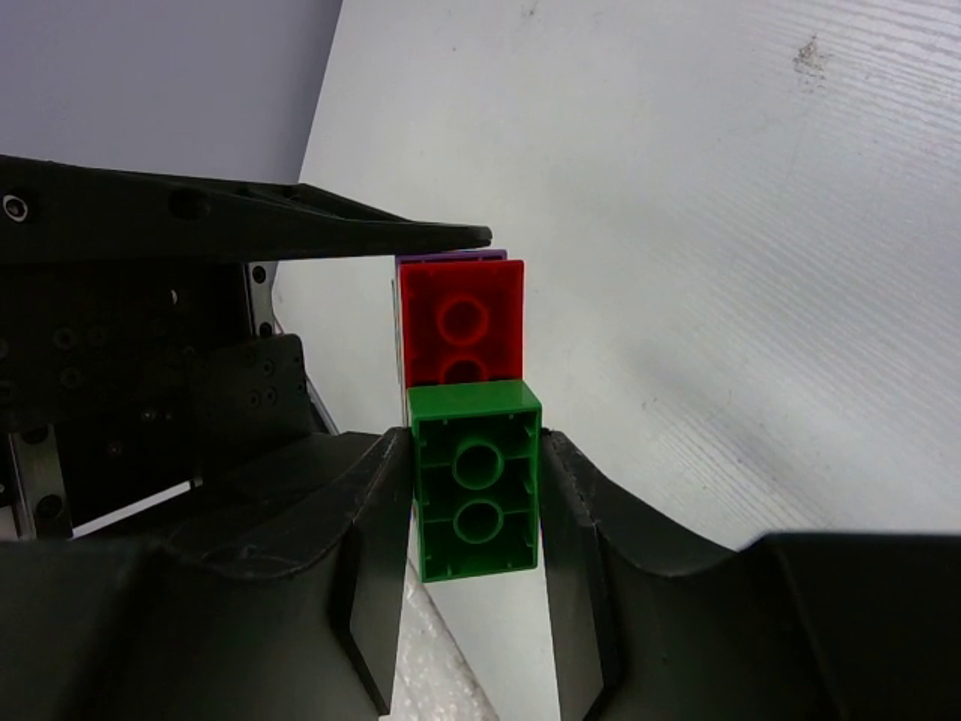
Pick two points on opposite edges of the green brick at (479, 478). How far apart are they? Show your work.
Actual size ~ 4.9 cm
Endpoints: (472, 383), (486, 573)
Size in the image = sqrt((486 - 472)**2 + (573 - 383)**2) = 191 px
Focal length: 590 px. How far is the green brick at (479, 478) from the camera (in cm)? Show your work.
Distance from the camera = focal length * actual size / size in the image = 590 * 4.9 / 191 = 15.1 cm
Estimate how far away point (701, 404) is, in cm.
29.6
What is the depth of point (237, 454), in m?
0.19
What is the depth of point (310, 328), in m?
0.66
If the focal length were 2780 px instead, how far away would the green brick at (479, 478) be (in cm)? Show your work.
Distance from the camera = focal length * actual size / size in the image = 2780 * 4.9 / 191 = 71.3 cm
